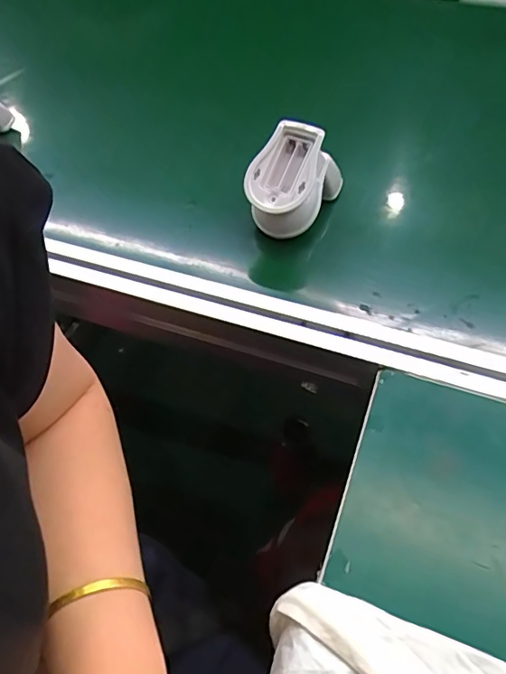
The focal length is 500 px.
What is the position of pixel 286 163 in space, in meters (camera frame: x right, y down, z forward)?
(0.031, -0.158, 0.459)

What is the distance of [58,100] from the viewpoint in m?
1.023

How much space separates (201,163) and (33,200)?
0.705 m

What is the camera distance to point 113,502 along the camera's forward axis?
319 millimetres

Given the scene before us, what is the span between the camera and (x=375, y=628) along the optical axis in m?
0.273

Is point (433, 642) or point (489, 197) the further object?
point (489, 197)

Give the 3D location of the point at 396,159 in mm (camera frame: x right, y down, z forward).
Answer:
(181, -224, 635)

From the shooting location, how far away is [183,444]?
92.4 centimetres

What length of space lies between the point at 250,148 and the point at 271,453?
0.497 meters

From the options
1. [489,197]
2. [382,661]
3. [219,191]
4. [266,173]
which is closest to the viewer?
[382,661]

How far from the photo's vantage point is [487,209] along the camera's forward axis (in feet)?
1.956

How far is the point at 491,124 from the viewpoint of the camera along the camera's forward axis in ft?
1.275

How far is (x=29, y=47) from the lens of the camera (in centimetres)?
105.0

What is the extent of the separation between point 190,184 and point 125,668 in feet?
2.807

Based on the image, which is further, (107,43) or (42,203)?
(107,43)

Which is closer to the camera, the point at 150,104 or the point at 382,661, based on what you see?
the point at 382,661

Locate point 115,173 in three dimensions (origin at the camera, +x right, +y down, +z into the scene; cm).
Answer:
(-28.4, -33.8, 103.8)

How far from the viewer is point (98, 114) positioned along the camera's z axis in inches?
39.59

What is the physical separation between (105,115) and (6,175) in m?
0.844

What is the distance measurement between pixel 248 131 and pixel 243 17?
0.223 m

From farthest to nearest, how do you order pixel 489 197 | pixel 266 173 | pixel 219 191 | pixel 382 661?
pixel 219 191
pixel 489 197
pixel 266 173
pixel 382 661

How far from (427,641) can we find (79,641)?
18.0 cm

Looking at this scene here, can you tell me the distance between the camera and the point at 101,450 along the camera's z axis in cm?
34.7
